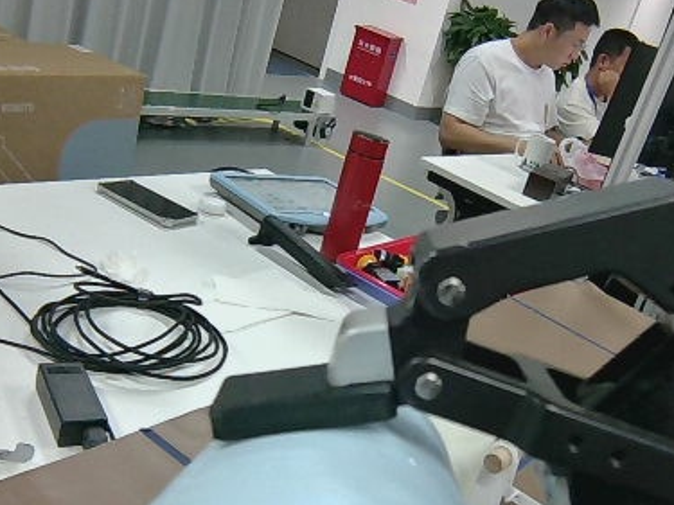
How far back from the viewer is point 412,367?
0.162 m

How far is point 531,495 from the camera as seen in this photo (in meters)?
0.800

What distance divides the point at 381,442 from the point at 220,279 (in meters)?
1.102

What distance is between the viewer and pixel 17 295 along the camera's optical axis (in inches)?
41.44

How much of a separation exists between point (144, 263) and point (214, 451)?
109.2 cm

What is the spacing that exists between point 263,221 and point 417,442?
4.149 feet

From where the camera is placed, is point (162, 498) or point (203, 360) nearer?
point (162, 498)

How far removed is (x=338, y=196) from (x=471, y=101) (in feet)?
4.979

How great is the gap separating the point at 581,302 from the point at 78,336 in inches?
31.12

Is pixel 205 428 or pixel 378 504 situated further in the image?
pixel 205 428

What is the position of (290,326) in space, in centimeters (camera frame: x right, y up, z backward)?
(-6.5, -10.3, -117.0)

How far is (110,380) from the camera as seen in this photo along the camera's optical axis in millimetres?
935

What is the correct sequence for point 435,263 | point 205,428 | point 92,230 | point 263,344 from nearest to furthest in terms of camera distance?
point 435,263 < point 205,428 < point 263,344 < point 92,230

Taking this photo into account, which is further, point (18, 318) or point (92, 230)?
point (92, 230)

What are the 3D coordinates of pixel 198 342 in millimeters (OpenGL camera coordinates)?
(-172, -113, -1049)

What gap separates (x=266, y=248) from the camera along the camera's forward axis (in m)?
1.399

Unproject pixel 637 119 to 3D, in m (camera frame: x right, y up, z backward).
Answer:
(0.483, 0.214, -1.328)

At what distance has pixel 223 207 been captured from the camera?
1497mm

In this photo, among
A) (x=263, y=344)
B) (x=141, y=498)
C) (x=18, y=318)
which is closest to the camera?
(x=141, y=498)

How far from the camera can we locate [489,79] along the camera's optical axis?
2.769 m

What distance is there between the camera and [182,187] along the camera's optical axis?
155.6 cm

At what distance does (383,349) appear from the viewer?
0.546 ft

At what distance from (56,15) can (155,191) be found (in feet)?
8.952
